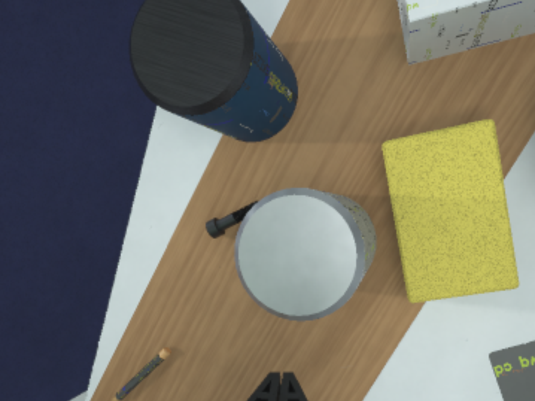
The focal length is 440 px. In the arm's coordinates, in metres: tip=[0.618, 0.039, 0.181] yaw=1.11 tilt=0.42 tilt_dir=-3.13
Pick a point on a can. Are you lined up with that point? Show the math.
Can: pixel (304, 252)
Going straight down, the gripper lands at: (350, 287)
Offset right in the image ≈ -0.012 m
Offset up in the image ≈ 0.038 m
Image right, in the arm's axes = (cos(yaw), sin(yaw)) = (cos(1.11), sin(1.11)) = (0.445, 0.896)
Image up, in the arm's axes = (-sin(yaw), cos(yaw)) = (-0.896, 0.445)
Move = offset right × image right + offset up × image up = -0.012 × (0.445, 0.896) + 0.038 × (-0.896, 0.445) = (-0.039, 0.006) m
New position = tip + move = (0.618, 0.039) + (-0.039, 0.006) = (0.579, 0.045) m
Length of the move = √((-0.039)² + 0.006²) = 0.039 m
Lined up (within 0.02 m)? 0.039 ≥ 0.02, so no
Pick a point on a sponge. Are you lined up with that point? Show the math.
Sponge: pixel (450, 212)
Going straight down, the gripper lands at: (350, 287)
Offset right in the image ≈ 0.070 m
Offset up in the image ≈ 0.062 m
Image right, in the arm's axes = (cos(yaw), sin(yaw)) = (cos(1.11), sin(1.11)) = (0.445, 0.896)
Image up, in the arm's axes = (-sin(yaw), cos(yaw)) = (-0.896, 0.445)
Move = offset right × image right + offset up × image up = 0.070 × (0.445, 0.896) + 0.062 × (-0.896, 0.445) = (-0.024, 0.090) m
New position = tip + move = (0.618, 0.039) + (-0.024, 0.090) = (0.594, 0.129) m
Length of the move = √((-0.024)² + 0.090²) = 0.093 m
Lined up (within 0.02 m)? 0.093 ≥ 0.02, so no
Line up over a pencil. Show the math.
Pencil: pixel (140, 376)
Going straight down, the gripper lands at: (350, 287)
Offset right in the image ≈ -0.179 m
Offset up in the image ≈ -0.088 m
Image right, in the arm's axes = (cos(yaw), sin(yaw)) = (cos(1.11), sin(1.11)) = (0.445, 0.896)
Image up, in the arm's axes = (-sin(yaw), cos(yaw)) = (-0.896, 0.445)
Move = offset right × image right + offset up × image up = -0.179 × (0.445, 0.896) + (-0.088) × (-0.896, 0.445) = (-0.001, -0.200) m
New position = tip + move = (0.618, 0.039) + (-0.001, -0.200) = (0.617, -0.161) m
Length of the move = √((-0.001)² + (-0.200)²) = 0.200 m
Lined up to begin with (within 0.02 m)? 0.200 ≥ 0.02, so no
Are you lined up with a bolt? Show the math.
Bolt: pixel (227, 221)
Going straight down, the gripper lands at: (350, 287)
Offset right in the image ≈ -0.097 m
Offset up in the image ≈ 0.049 m
Image right, in the arm's axes = (cos(yaw), sin(yaw)) = (cos(1.11), sin(1.11)) = (0.445, 0.896)
Image up, in the arm's axes = (-sin(yaw), cos(yaw)) = (-0.896, 0.445)
Move = offset right × image right + offset up × image up = -0.097 × (0.445, 0.896) + 0.049 × (-0.896, 0.445) = (-0.087, -0.065) m
New position = tip + move = (0.618, 0.039) + (-0.087, -0.065) = (0.531, -0.026) m
Length of the move = √((-0.087)² + (-0.065)²) = 0.109 m
Lined up (within 0.02 m)? 0.109 ≥ 0.02, so no
